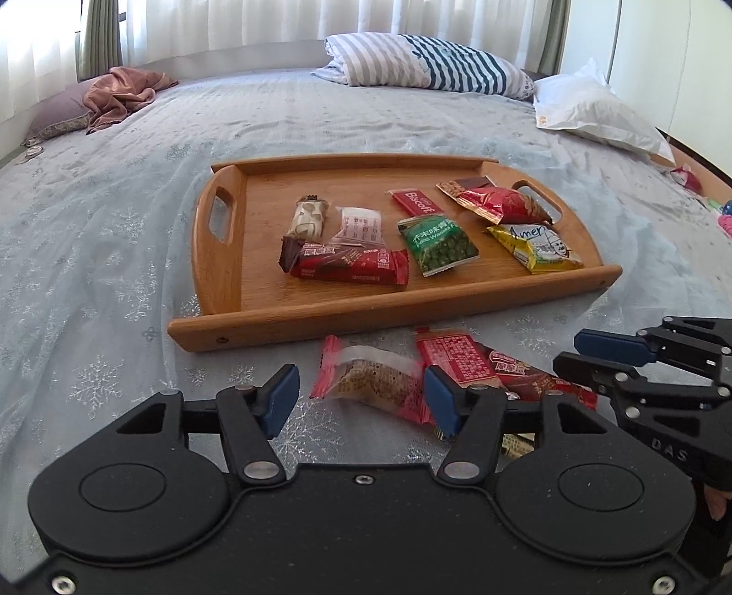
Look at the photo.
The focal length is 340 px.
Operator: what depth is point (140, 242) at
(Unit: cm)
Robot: The camera is 25.6cm from point (140, 242).
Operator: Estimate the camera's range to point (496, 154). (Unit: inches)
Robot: Depth: 18.1in.
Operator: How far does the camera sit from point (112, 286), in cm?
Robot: Close to 21.5cm.
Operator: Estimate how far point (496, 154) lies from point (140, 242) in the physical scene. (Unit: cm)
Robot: Just about 47.5cm.
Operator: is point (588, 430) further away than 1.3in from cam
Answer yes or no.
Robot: yes
